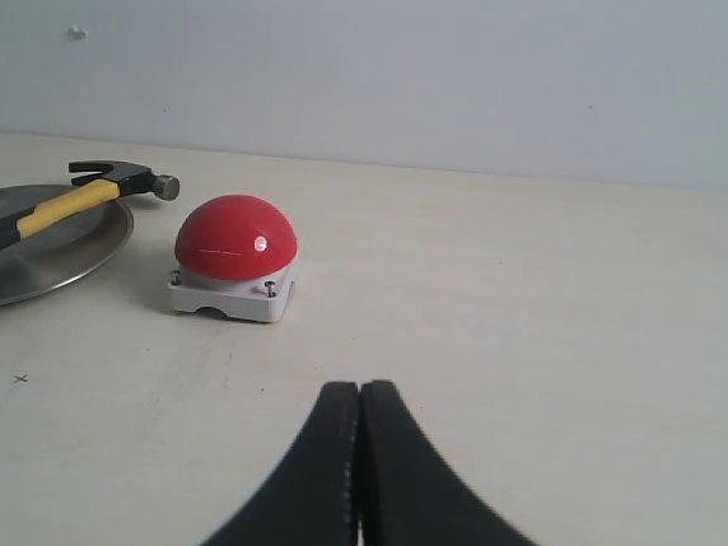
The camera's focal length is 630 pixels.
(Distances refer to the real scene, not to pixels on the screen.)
How far is it from the spot at (163, 51) over to the spot at (290, 40)? Answer: ~151 mm
Camera-to-spot at (570, 339) range? Answer: ~456 mm
Which has the larger distance to the camera, the spot at (541, 236) or the spot at (211, 364)? Answer: the spot at (541, 236)
Depth to the spot at (290, 40), please. Answer: ~659 mm
how far away is the spot at (163, 51) from the camera in this shot Answer: ~695 mm
How far off is the spot at (387, 129) from whoever took this picture? Answer: ~694 mm
